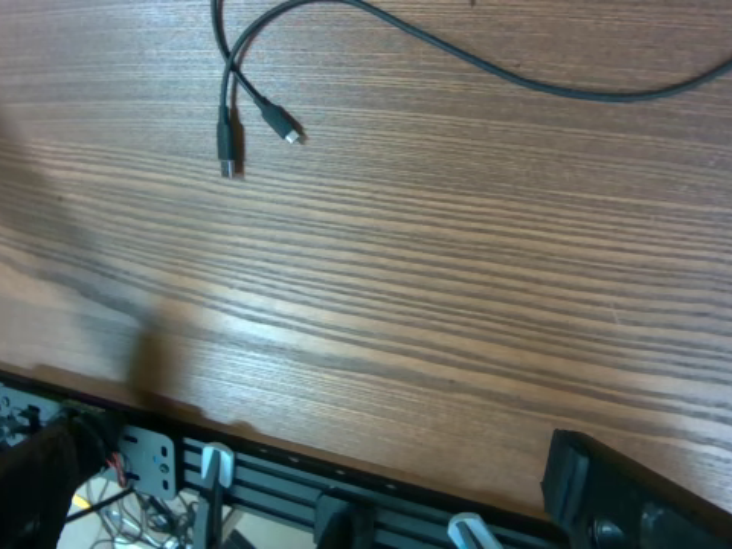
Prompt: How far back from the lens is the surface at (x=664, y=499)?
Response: 0.071m

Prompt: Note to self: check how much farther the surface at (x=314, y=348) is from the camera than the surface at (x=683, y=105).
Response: 0.094m

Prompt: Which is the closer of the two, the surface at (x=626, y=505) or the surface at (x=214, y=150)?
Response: the surface at (x=626, y=505)

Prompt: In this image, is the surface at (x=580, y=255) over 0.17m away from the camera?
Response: yes

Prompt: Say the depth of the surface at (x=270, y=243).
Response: 0.360m

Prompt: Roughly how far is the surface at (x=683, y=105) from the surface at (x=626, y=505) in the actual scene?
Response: 0.272m

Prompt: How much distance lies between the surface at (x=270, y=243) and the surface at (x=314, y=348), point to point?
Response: 0.086m

